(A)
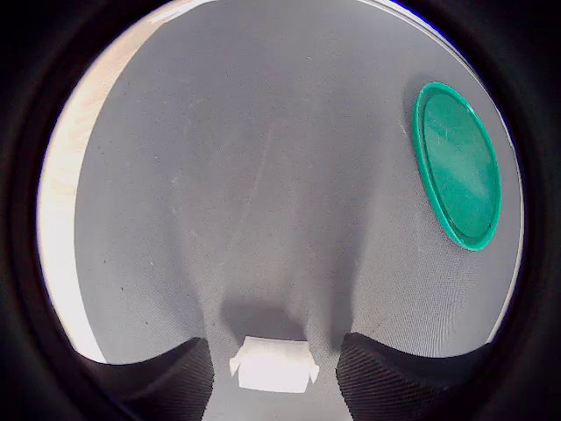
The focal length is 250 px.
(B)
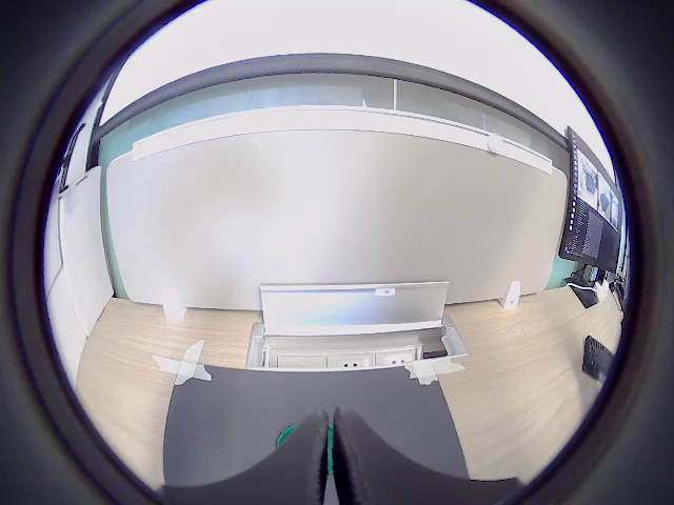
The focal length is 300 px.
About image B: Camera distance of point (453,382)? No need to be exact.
Around 37 cm.
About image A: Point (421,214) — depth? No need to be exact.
It's 8 cm away.
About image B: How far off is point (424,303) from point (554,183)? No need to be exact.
It's about 37 cm.
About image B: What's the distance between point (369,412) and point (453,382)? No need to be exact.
I get 13 cm.
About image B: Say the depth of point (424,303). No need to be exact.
It's about 48 cm away.
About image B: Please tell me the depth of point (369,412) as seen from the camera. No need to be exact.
Depth: 33 cm.
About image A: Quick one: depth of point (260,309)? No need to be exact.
Roughly 8 cm.
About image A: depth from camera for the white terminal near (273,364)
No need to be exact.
I'd estimate 6 cm.
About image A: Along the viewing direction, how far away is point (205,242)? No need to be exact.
Roughly 8 cm from the viewpoint.
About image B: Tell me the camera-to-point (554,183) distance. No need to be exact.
About 38 cm.
